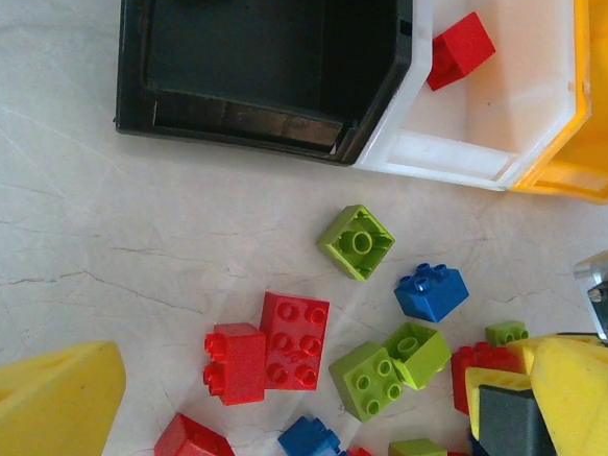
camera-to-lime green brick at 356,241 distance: 24.5 cm.
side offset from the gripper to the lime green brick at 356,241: Right 1.9 cm.
